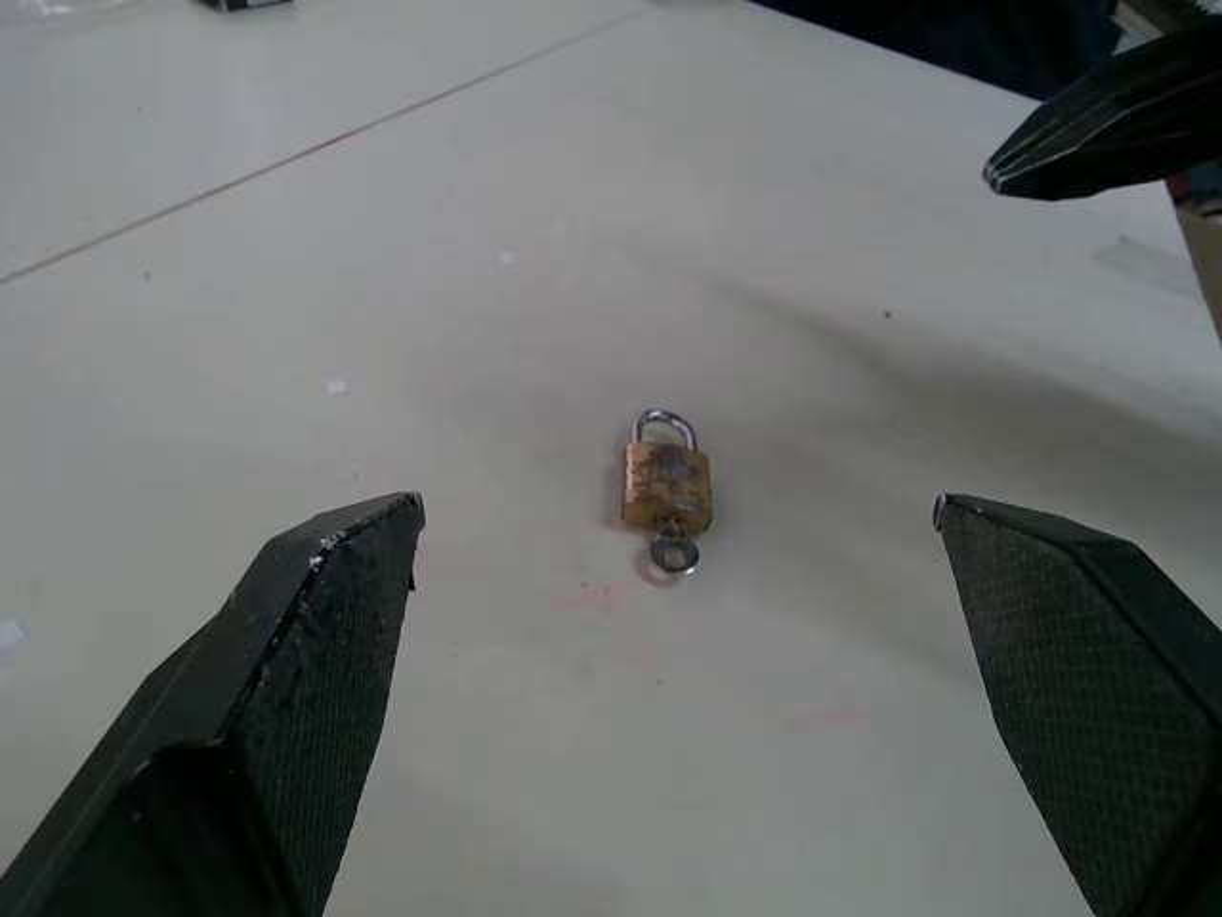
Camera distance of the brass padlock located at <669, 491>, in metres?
The camera is 0.187 m from the brass padlock located at <669, 491>.
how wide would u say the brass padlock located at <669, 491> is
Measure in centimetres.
Close to 2.2 cm.
